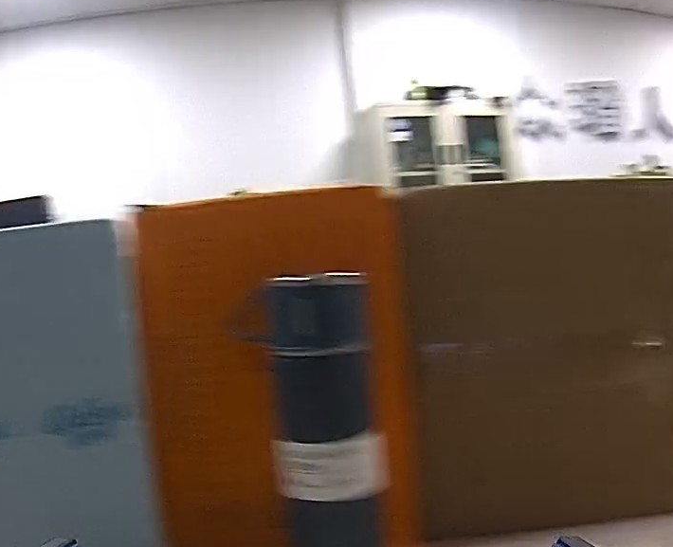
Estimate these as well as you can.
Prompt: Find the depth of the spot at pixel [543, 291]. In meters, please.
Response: 0.53

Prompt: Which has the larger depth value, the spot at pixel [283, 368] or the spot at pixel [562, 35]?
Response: spot at pixel [562, 35]

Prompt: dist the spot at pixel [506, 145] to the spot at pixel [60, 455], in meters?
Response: 3.80

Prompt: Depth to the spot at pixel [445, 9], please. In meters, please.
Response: 4.18

